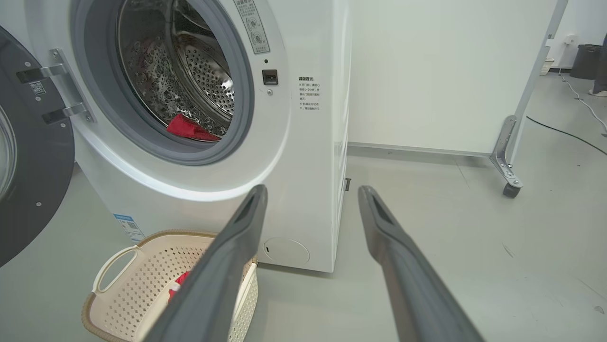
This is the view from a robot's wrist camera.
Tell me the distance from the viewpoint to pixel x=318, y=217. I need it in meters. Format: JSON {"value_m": 0.418}
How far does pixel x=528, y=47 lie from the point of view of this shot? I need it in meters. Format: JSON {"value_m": 0.611}
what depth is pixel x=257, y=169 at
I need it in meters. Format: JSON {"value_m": 0.404}
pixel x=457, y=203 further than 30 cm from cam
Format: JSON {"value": true}
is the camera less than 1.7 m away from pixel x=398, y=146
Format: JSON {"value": true}
